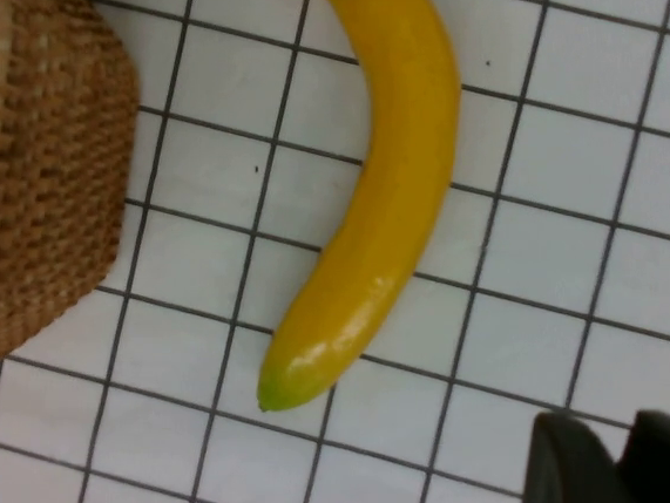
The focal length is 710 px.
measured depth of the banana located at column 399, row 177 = 28.1 centimetres
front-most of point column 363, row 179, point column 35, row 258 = Point column 35, row 258
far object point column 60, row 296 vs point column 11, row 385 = Point column 11, row 385
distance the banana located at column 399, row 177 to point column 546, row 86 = 8.4 centimetres
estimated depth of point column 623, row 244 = 31.1 centimetres
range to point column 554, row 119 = 31.3 centimetres
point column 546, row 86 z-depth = 31.3 centimetres
